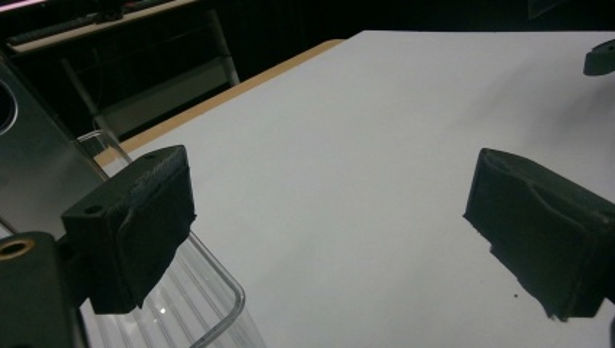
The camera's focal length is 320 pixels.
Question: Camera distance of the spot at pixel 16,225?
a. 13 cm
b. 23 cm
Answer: b. 23 cm

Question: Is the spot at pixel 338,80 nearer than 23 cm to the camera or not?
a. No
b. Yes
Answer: a. No

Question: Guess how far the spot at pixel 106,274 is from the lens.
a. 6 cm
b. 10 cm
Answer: a. 6 cm

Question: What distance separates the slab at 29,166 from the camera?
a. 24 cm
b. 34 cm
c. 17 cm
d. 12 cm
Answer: a. 24 cm

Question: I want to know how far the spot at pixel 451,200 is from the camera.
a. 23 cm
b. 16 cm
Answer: a. 23 cm

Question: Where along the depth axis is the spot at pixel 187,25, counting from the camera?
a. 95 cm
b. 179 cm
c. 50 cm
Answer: b. 179 cm

